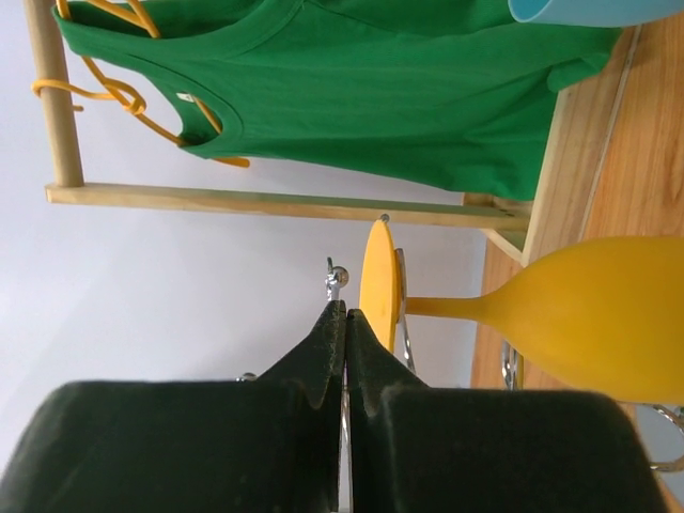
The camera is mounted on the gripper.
Pick the farther one: the point at column 647, row 106 or the point at column 122, row 348.
The point at column 122, row 348

What distance is there between the point at column 394, row 304 and the point at column 277, row 35?
27.9 centimetres

Depth difference? the point at column 150, row 362 vs. the point at column 394, row 304.
55.0 centimetres

What distance separates the point at column 277, row 35 from the camera?
33.4 centimetres

Give me the range from the camera to the point at column 270, row 227.
67.6 centimetres

distance from the point at column 122, row 348 to the point at column 647, row 106?
76.9 centimetres

What's the depth to the point at column 517, row 146?
49.8 centimetres

